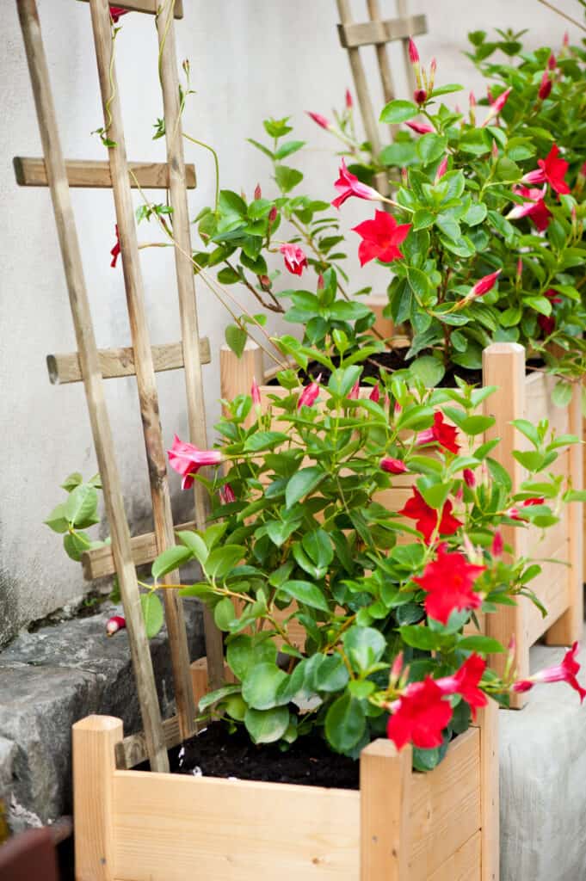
the mandevilla plant @ column 360, row 557 distance from viewpoint: 1.90m
farther from viewpoint the red mandevilla flower @ column 449, row 585 vs the point at column 132, row 356: the point at column 132, row 356
the point at column 243, row 463 depth from viewpoint: 1.94m
